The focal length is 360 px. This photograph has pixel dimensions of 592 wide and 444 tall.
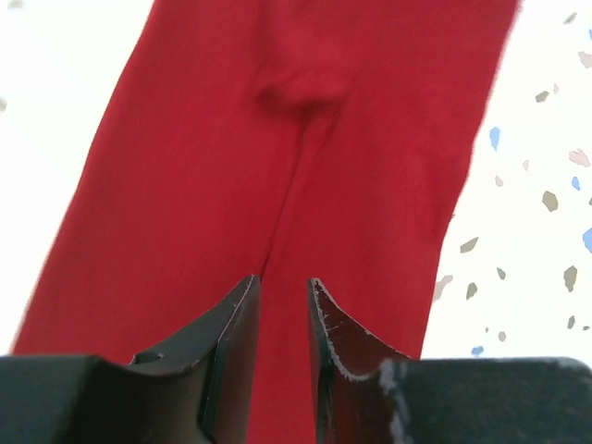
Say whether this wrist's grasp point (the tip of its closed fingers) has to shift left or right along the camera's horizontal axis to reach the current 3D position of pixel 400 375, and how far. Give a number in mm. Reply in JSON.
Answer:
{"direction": "right", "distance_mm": 17}

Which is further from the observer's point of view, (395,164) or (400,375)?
(395,164)

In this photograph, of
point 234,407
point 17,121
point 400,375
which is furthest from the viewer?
point 17,121

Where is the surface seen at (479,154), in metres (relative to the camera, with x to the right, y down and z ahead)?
(0.125, -0.049, 0.251)

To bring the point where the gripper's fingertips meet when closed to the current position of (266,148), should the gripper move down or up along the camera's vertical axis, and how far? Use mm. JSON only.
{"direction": "up", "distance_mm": 73}

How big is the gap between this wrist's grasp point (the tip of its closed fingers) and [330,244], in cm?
9.0

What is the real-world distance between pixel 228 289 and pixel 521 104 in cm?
24.2

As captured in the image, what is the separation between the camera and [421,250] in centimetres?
24.2

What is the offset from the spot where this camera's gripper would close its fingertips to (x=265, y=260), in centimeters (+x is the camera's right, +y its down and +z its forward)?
(-1.5, -0.2, 8.1)

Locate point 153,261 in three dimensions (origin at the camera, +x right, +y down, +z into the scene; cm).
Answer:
(-9.2, 2.3, 22.3)

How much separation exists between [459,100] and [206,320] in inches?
8.94

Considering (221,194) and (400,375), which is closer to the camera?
(400,375)

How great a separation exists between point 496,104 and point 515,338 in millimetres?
166

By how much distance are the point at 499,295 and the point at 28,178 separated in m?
0.318

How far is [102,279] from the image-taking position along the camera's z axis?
21.9 centimetres

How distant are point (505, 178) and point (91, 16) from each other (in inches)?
11.60

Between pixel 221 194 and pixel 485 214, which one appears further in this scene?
pixel 485 214

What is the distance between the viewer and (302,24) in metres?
0.235

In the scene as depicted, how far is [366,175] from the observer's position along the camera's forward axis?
0.238 metres

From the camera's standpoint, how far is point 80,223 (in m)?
0.217

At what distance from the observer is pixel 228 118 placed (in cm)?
23.0

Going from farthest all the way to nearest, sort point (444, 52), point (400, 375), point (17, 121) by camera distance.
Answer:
1. point (444, 52)
2. point (17, 121)
3. point (400, 375)

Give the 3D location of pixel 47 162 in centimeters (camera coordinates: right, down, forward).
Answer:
(-15.6, -3.8, 21.9)

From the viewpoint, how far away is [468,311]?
0.249 metres

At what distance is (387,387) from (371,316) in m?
0.209

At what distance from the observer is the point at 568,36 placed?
0.261 metres

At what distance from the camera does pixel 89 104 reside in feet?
0.730
